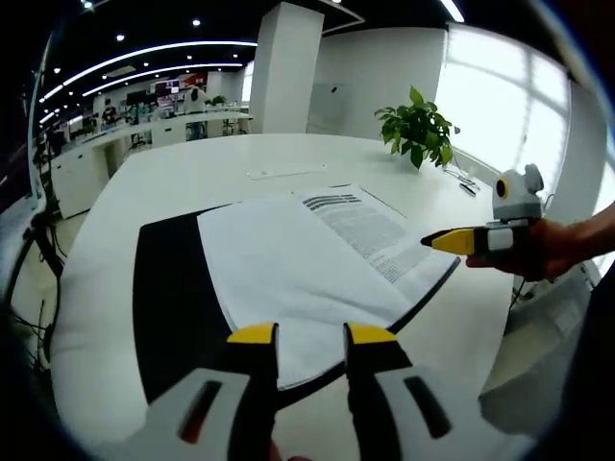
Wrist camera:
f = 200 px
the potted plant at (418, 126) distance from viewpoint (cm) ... 70.6
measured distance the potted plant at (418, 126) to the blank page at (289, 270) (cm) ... 84.7
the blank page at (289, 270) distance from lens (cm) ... 23.9
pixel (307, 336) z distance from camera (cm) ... 17.3
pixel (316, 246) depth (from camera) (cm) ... 27.8
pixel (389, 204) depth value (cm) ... 44.8
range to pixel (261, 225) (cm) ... 30.6
